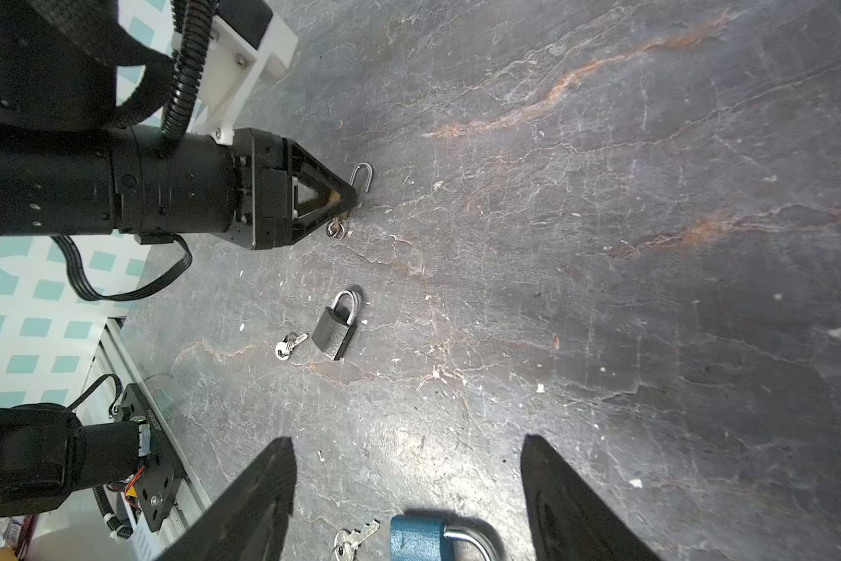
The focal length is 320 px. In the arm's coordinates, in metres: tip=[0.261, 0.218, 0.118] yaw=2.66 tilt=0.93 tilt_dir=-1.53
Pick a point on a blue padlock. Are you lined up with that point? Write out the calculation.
Blue padlock: pixel (417, 546)
Spot straight below the gripper: (511, 422)
Gap right in the picture ≈ -0.055 m
Gap up in the picture ≈ -0.063 m
Picture right, in the arm's axes = (cos(yaw), sin(yaw)) = (cos(2.66), sin(2.66)) = (-0.886, 0.463)
Picture up, in the arm's axes = (-sin(yaw), cos(yaw)) = (-0.463, -0.886)
Move = gap right × picture right + gap up × picture up = -0.055 × (-0.886, 0.463) + (-0.063) × (-0.463, -0.886) = (0.078, 0.030) m
New position = tip + move = (0.261, 0.218) + (0.078, 0.030) = (0.339, 0.248) m
Distance to move = √(0.078² + 0.030²) = 0.084 m
Lined up (within 0.02 m)? 0.084 ≥ 0.02, so no
